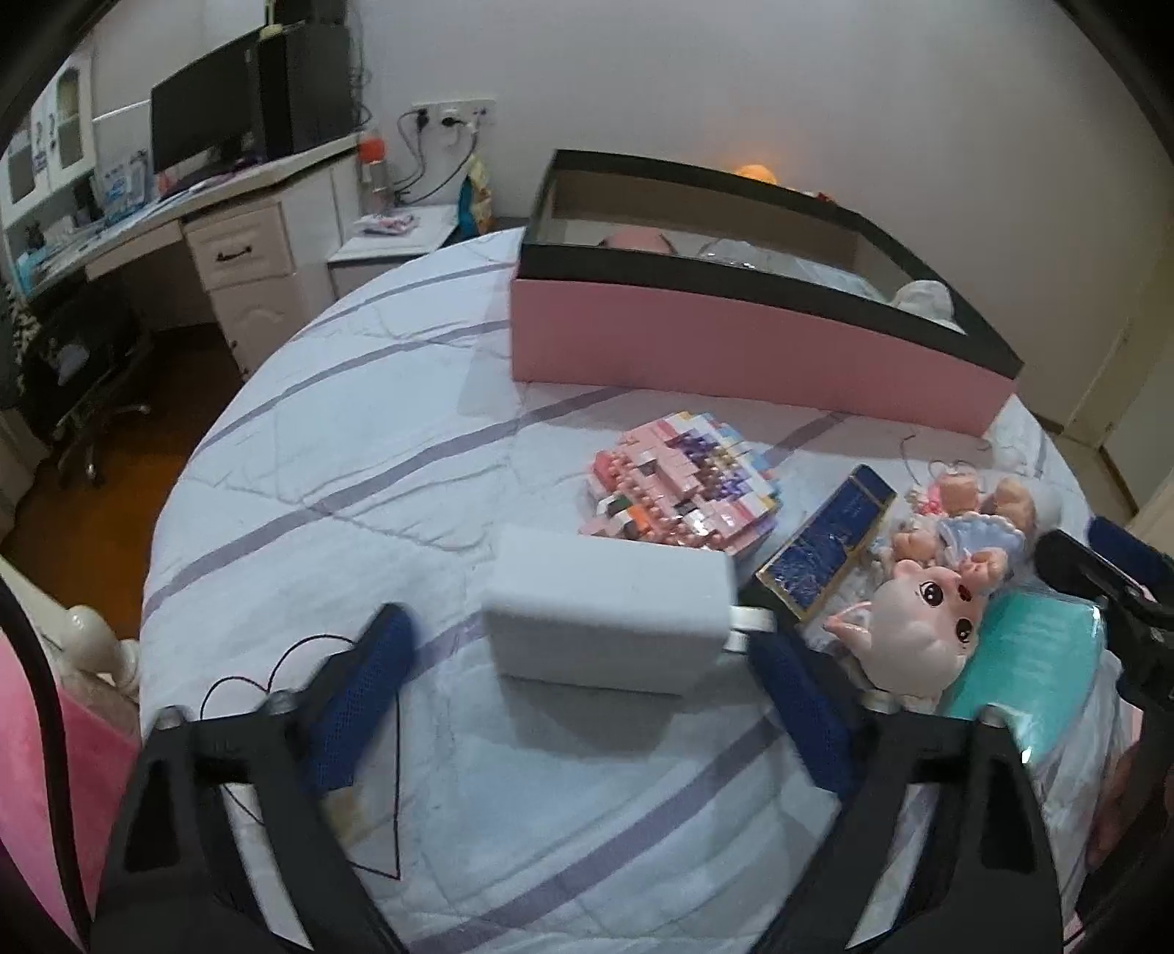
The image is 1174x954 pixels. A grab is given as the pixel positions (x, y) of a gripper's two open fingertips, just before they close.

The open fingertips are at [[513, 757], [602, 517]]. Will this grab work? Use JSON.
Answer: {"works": true}

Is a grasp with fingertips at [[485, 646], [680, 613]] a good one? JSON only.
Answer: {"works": false, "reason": "finger_hits_object"}

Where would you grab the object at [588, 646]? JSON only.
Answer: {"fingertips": [[599, 509], [599, 784]]}

